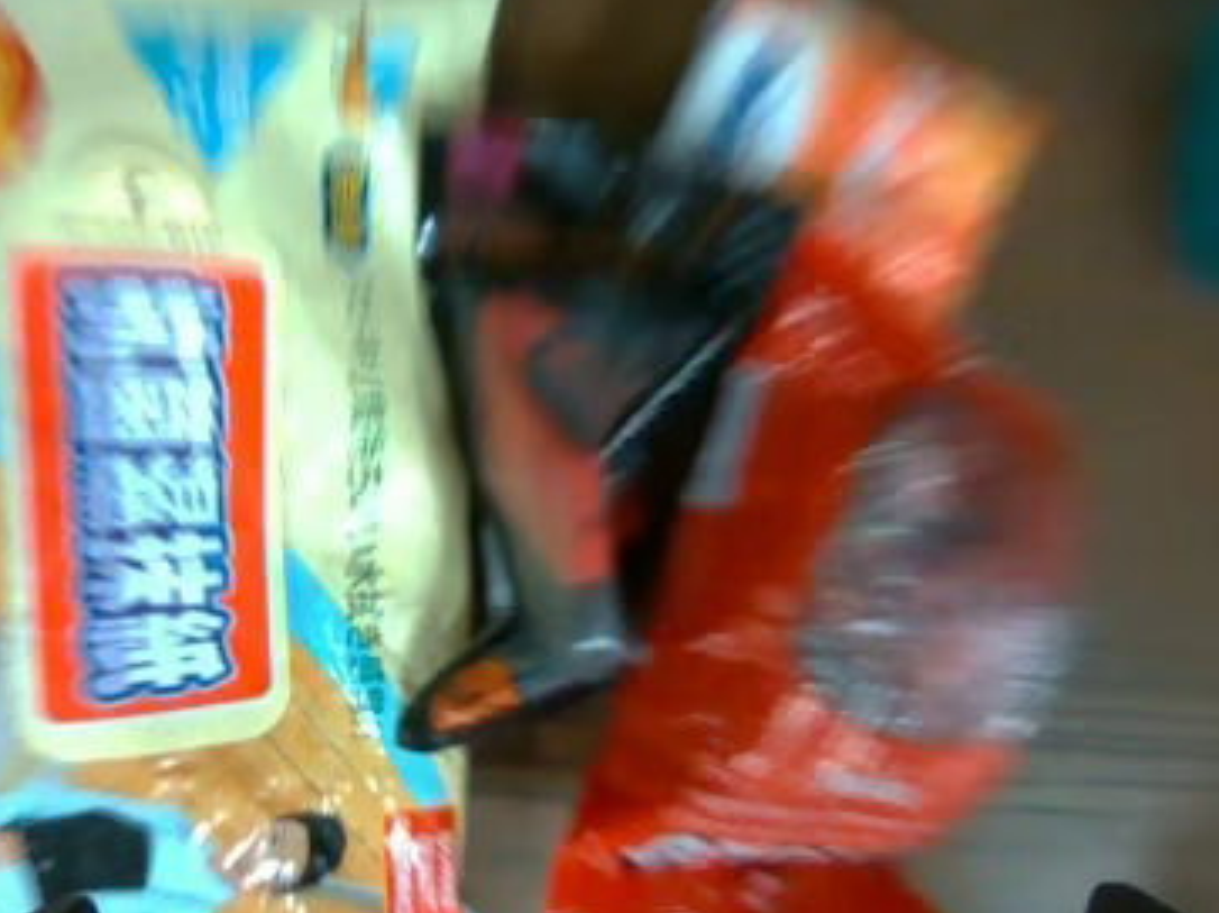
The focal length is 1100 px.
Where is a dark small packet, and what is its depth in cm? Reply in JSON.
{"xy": [604, 261], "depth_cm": 22.8}
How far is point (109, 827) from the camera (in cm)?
21.0
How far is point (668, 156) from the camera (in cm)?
22.8
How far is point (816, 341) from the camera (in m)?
0.226
